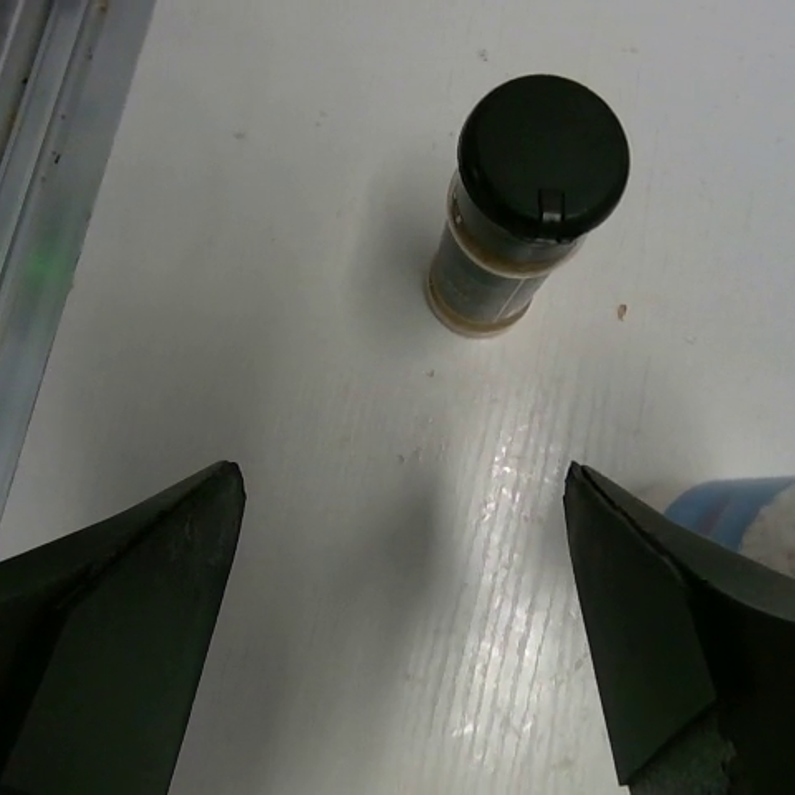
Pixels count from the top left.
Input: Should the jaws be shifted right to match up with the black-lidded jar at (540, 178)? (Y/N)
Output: Y
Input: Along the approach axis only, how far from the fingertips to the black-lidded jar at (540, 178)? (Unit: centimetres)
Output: 5.2 cm
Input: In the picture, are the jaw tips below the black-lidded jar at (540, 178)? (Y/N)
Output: Y
